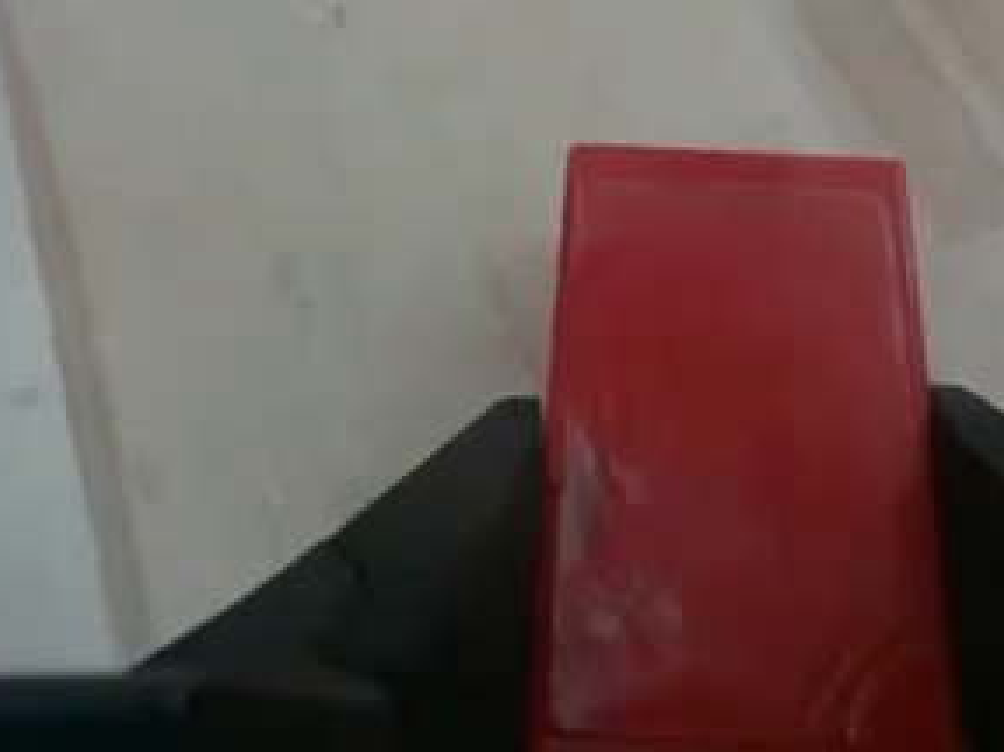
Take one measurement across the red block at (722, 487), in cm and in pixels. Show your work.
True size ≈ 3.1 cm
Opposite edges: (552, 483), (929, 494)
Apparent size = √((929 − 552)² + (494 − 483)²) = 377 px
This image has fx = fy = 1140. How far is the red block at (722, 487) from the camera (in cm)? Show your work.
Depth = focal length × true size / apparent size = 1140 × 3.1 / 377 = 9.4 cm
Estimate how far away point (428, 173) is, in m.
0.13
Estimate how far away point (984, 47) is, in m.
0.15
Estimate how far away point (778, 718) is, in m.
0.09
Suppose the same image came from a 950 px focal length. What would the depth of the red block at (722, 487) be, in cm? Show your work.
Depth = focal length × true size / apparent size = 950 × 3.1 / 377 = 7.8 cm
